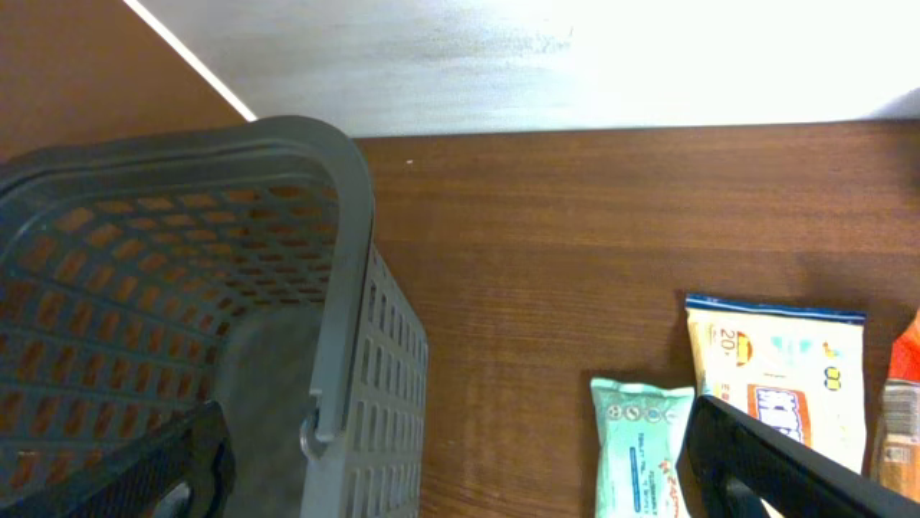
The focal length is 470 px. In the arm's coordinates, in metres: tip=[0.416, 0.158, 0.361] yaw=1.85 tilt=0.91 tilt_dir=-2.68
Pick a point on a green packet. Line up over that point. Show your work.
Green packet: pixel (643, 410)
Spot straight below the gripper: (555, 463)
Error right in the picture ≈ 0.079 m
Error up in the picture ≈ 0.041 m
Picture right, in the arm's axes = (cos(yaw), sin(yaw)) = (cos(1.85), sin(1.85)) = (-0.276, 0.961)
Picture up, in the arm's axes = (-sin(yaw), cos(yaw)) = (-0.961, -0.276)
Move = error right · picture right + error up · picture up = 0.079 · (-0.276, 0.961) + 0.041 · (-0.961, -0.276) = (-0.061, 0.065) m
New position = tip + move = (0.416, 0.158) + (-0.061, 0.065) = (0.355, 0.223) m
Distance to move = √((-0.061)² + 0.065²) = 0.089 m
Lined up already (within 0.02 m)? 0.089 ≥ 0.02, so no
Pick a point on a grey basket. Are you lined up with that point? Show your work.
Grey basket: pixel (199, 288)
Spot straight below the gripper: (555, 463)
Error right in the picture ≈ -0.324 m
Error up in the picture ≈ 0.154 m
Picture right, in the arm's axes = (cos(yaw), sin(yaw)) = (cos(1.85), sin(1.85)) = (-0.276, 0.961)
Picture up, in the arm's axes = (-sin(yaw), cos(yaw)) = (-0.961, -0.276)
Move = error right · picture right + error up · picture up = -0.324 · (-0.276, 0.961) + 0.154 · (-0.961, -0.276) = (-0.059, -0.354) m
New position = tip + move = (0.416, 0.158) + (-0.059, -0.354) = (0.357, -0.196) m
Distance to move = √((-0.059)² + (-0.354)²) = 0.359 m
Lined up (within 0.02 m)? 0.359 ≥ 0.02, so no
